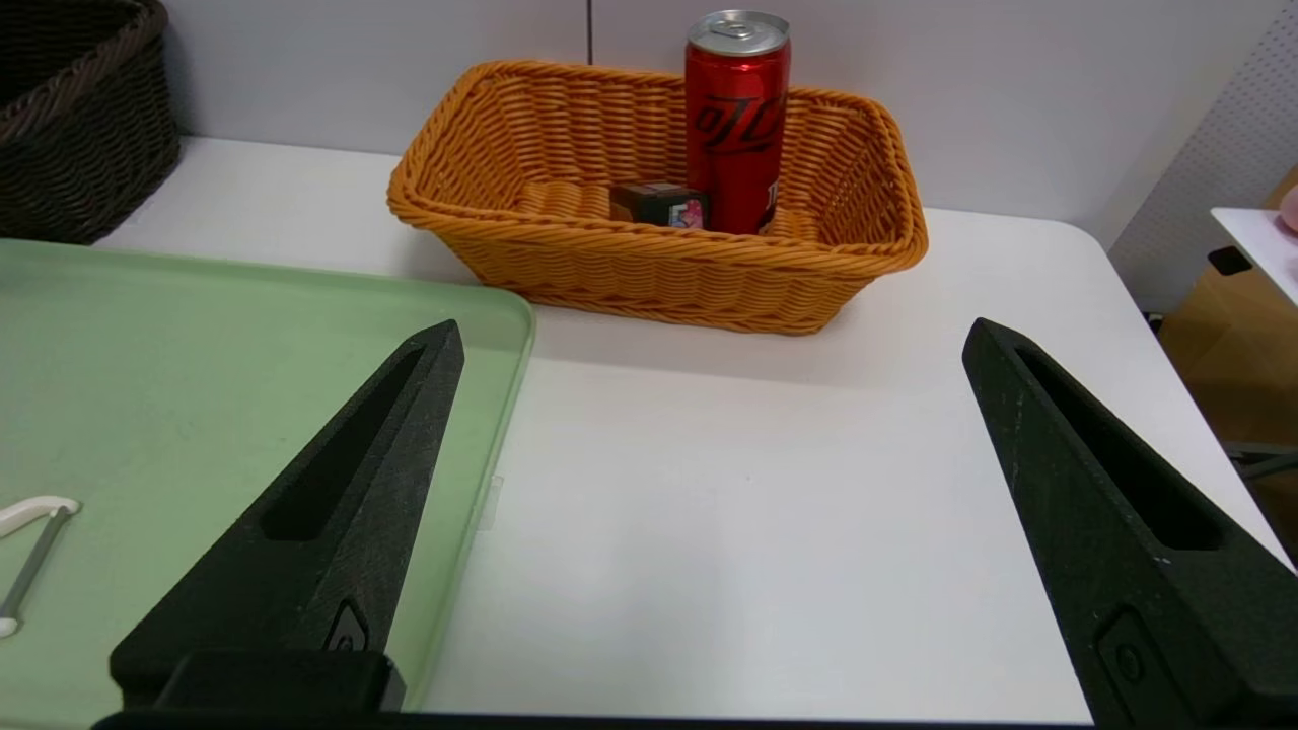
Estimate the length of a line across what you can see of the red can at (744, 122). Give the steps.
Actual size ≈ 5.2 cm
Opposite edges: (686, 117), (782, 126)
Apparent size = sqrt((782 - 686)^2 + (126 - 117)^2) = 96 px
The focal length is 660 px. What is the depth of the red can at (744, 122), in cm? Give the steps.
Depth = focal length * actual size / apparent size = 660 * 5.2 / 96 = 35.8 cm
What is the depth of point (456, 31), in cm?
46.0
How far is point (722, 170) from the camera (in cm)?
37.3
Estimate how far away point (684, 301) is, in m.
0.400
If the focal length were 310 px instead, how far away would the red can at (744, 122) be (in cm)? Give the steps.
Depth = focal length * actual size / apparent size = 310 * 5.2 / 96 = 16.8 cm
